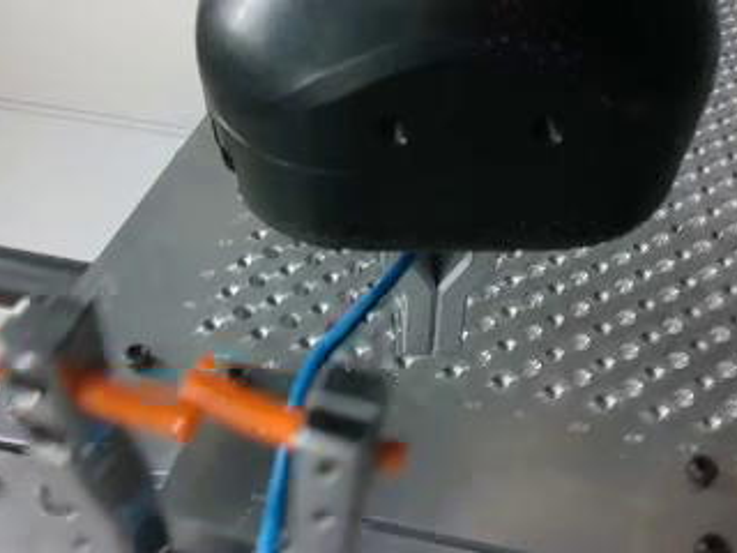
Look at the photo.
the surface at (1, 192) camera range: 146.7 centimeters
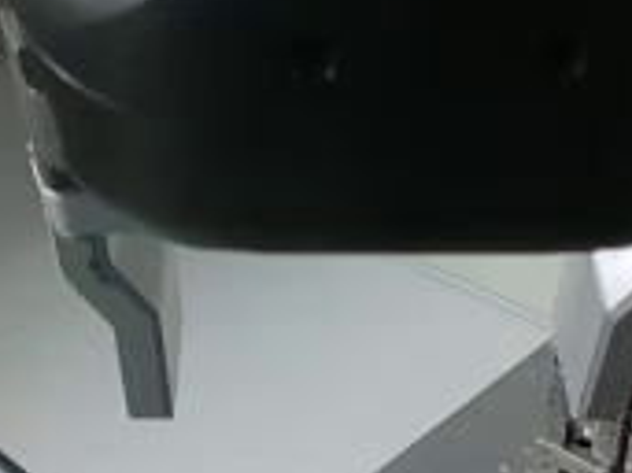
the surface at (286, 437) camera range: 166.4 centimeters
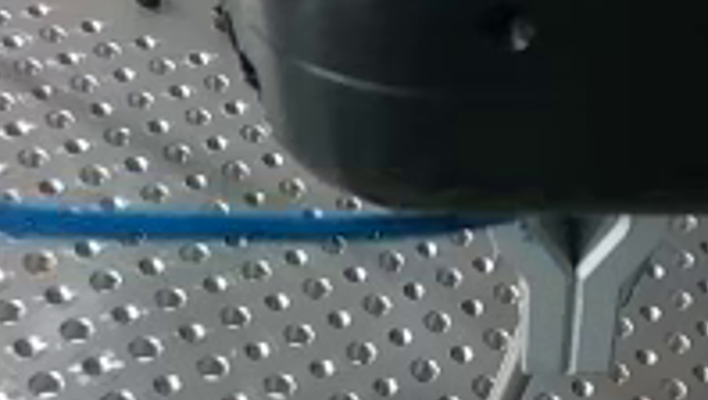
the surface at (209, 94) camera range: 40.3 centimeters
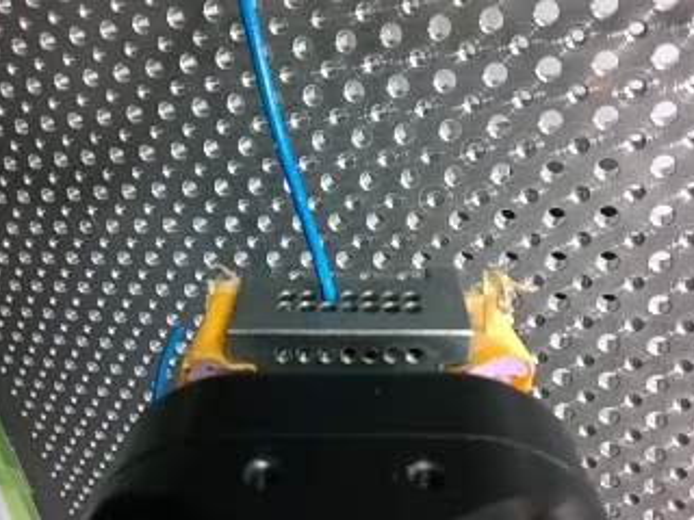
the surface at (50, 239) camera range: 39.4 centimeters
